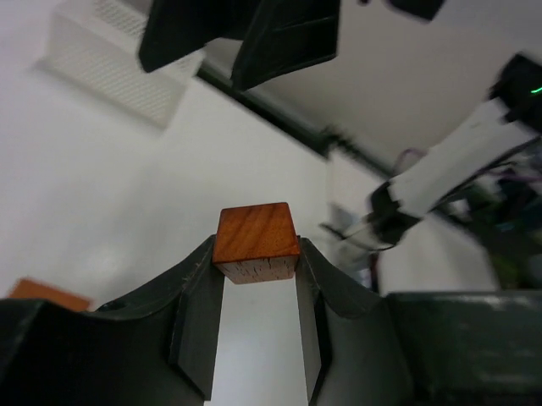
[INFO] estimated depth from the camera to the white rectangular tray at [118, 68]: 50.1cm
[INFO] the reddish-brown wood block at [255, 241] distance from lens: 12.3cm
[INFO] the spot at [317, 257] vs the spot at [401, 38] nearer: the spot at [317, 257]
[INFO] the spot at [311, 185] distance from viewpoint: 72.2cm
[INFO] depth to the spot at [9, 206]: 36.7cm
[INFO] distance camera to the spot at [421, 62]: 80.3cm
